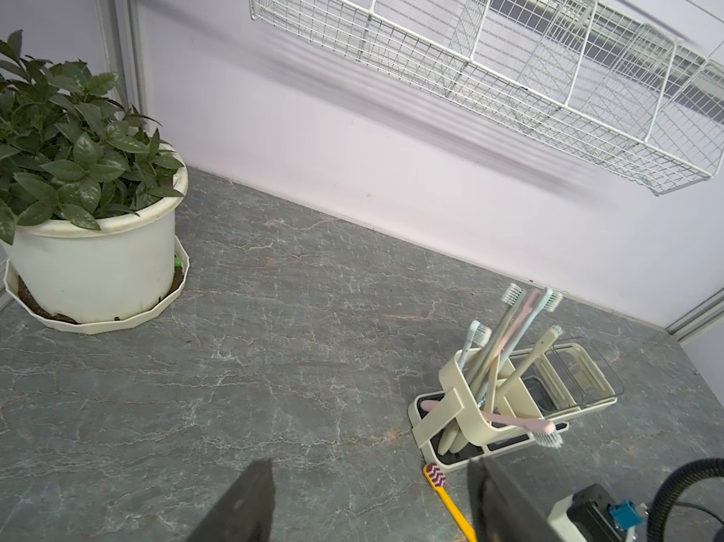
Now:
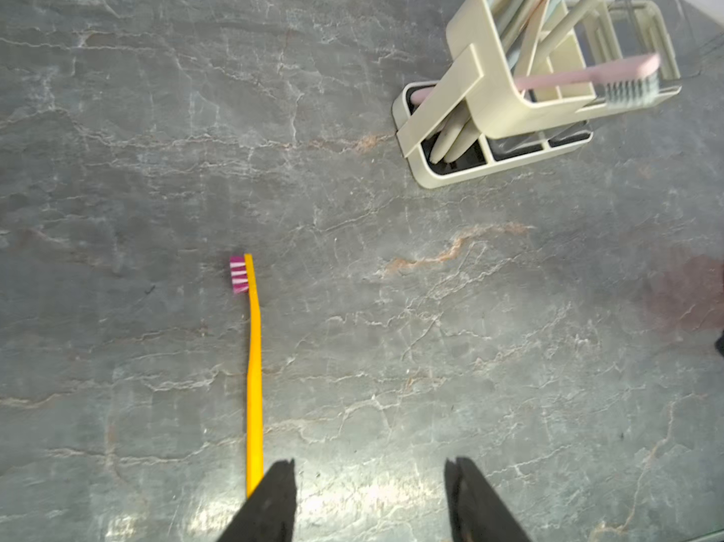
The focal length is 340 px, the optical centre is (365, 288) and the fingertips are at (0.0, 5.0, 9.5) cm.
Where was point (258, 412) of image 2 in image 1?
out of view
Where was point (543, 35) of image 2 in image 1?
[499, 382]
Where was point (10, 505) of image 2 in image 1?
out of view
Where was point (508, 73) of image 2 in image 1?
[478, 409]
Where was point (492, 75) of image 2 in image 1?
[469, 408]
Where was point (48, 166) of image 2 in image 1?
[179, 464]
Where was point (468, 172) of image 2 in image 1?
[469, 460]
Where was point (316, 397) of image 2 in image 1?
out of view
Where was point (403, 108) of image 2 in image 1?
[415, 412]
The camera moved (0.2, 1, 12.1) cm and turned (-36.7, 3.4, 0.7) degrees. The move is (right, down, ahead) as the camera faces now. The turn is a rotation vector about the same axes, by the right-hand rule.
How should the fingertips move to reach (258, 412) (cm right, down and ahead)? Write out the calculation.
Same point in image 1: out of view, so can't triangulate
Estimated depth ≈ 22.0 cm
Right of the camera ≈ -6.9 cm
Down from the camera ≈ 7.6 cm
From the fingertips = (right, down, depth) - fingertips = (-6.9, 7.6, 22.0) - (0.0, 5.0, 9.5) = (-6.9, 2.6, 12.5) cm
Is that point where the fingertips would close? no
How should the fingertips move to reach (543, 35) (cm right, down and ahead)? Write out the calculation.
Same point in image 1: (499, 382)
Lens distortion: small, but non-square pixels can throw off triangulation
Estimated depth ≈ 21.6 cm
Right of the camera ≈ 11.3 cm
Down from the camera ≈ -15.1 cm
From the fingertips = (right, down, depth) - fingertips = (11.3, -15.1, 21.6) - (0.0, 5.0, 9.5) = (11.3, -20.1, 12.1) cm
Is that point where the fingertips would close? no
